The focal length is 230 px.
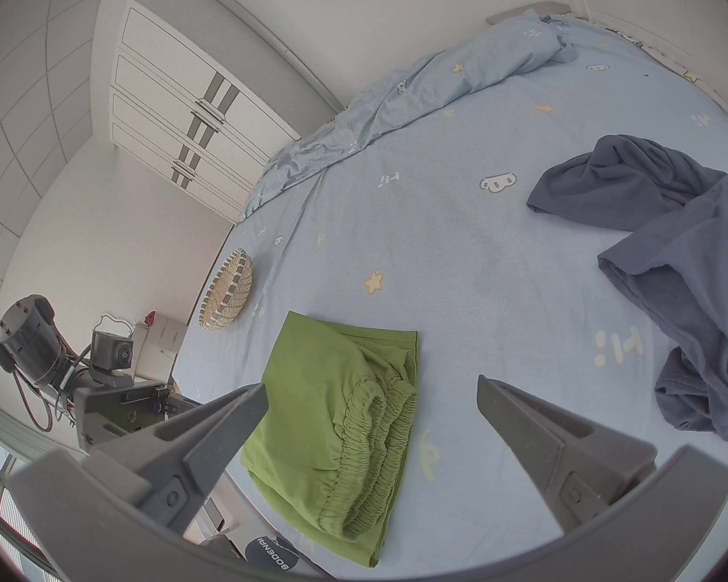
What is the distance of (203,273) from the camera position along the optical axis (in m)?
2.849

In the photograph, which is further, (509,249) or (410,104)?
(410,104)

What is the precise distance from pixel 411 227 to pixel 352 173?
0.318 m

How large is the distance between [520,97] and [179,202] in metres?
3.493

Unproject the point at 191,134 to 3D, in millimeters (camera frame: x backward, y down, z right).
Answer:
(-1188, -1129, -1283)

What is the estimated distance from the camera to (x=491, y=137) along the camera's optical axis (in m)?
0.310

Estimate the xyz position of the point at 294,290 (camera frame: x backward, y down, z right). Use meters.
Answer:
(-0.482, -0.001, -0.151)

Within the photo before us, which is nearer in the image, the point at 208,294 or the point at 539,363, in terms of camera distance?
the point at 539,363

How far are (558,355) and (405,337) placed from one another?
0.534ft

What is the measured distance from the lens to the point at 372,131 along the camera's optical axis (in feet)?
1.821

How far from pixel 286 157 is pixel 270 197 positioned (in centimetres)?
19.7

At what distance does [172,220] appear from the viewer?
2375mm

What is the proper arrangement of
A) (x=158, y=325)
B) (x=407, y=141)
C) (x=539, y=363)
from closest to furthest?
1. (x=539, y=363)
2. (x=407, y=141)
3. (x=158, y=325)

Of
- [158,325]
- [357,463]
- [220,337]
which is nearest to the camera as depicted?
[357,463]

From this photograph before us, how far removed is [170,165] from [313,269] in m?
2.266

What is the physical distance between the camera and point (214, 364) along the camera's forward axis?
609mm

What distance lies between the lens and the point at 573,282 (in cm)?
17.4

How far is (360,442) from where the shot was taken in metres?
0.209

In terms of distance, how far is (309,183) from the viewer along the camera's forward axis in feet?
2.401

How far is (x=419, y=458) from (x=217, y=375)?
24.04 inches

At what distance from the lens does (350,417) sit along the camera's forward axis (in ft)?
0.710

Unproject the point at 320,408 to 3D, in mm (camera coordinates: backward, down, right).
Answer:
(-256, 142, -53)

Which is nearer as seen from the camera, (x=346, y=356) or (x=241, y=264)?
(x=346, y=356)
